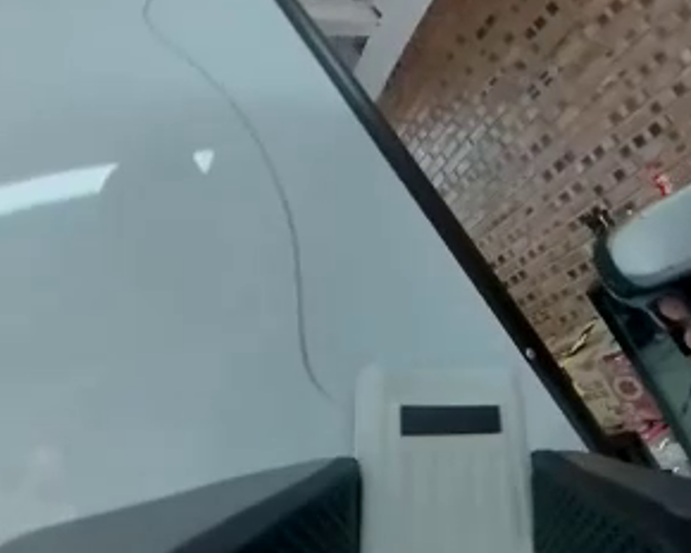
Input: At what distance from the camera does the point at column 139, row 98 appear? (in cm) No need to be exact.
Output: about 19 cm
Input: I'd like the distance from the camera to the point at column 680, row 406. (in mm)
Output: about 841 mm
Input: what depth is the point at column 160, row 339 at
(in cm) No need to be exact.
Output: about 15 cm
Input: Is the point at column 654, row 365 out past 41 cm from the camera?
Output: yes
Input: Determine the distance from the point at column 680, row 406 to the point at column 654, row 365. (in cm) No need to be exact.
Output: about 19 cm
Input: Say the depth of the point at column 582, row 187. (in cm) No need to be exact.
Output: about 131 cm
